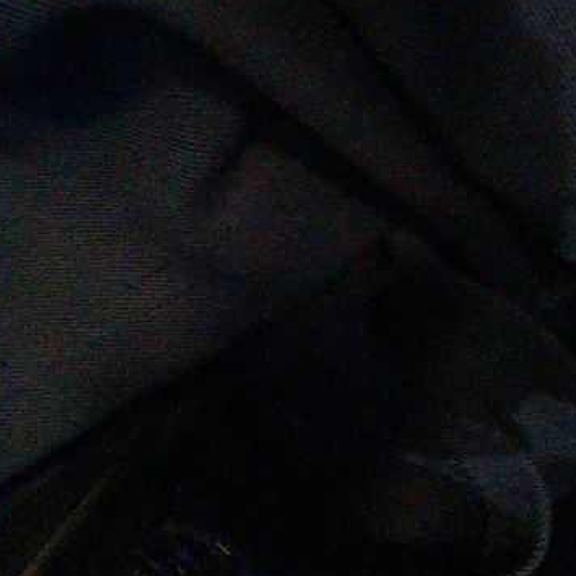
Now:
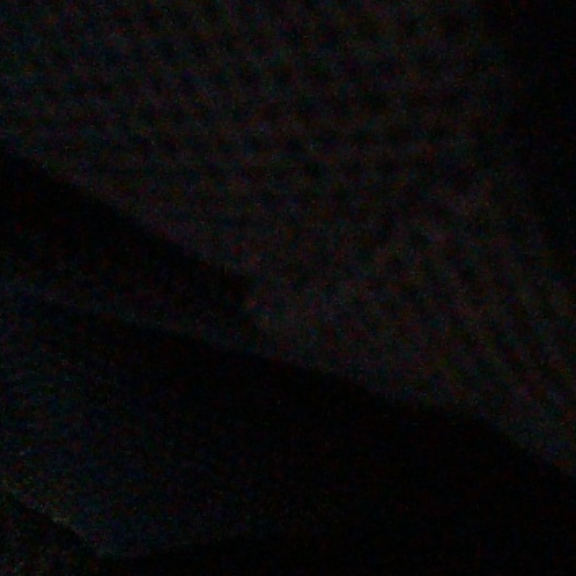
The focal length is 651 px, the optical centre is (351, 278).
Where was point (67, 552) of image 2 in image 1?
on the gripper
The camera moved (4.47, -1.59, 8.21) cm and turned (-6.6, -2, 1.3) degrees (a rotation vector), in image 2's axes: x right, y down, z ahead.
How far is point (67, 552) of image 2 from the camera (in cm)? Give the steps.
Match in image 1: it moves with the camera, so can't triangulate
Estimated depth ≈ 6.2 cm
